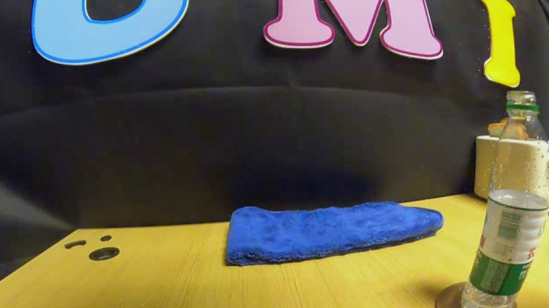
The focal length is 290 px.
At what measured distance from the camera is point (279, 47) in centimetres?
42.1

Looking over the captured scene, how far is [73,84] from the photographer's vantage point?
36.3 centimetres

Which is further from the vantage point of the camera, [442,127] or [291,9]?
[442,127]

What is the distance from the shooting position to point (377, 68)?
0.457 meters

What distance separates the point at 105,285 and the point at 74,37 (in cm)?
43.1

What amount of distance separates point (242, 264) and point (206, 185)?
0.186 metres

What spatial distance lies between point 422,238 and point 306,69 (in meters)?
0.354

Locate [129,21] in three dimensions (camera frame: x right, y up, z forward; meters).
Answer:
(-0.213, 0.247, 0.356)

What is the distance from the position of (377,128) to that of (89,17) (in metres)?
0.538

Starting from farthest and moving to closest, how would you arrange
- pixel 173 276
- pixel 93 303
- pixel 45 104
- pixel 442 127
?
pixel 442 127 > pixel 45 104 > pixel 173 276 > pixel 93 303

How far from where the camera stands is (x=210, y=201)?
0.493 metres

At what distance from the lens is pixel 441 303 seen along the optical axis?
0.211m

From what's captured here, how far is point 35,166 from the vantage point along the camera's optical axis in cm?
39.3

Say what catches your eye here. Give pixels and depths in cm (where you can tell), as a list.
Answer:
- bottle (506, 221)
- wooden table (355, 293): 26.0 cm
- folded blue cloth (329, 232): 40.7 cm

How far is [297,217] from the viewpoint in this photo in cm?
47.3

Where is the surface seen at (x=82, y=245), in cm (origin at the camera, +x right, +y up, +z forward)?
(-36.4, -19.1, 41.8)

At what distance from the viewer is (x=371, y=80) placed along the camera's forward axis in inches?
18.13

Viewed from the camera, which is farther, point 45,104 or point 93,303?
point 45,104
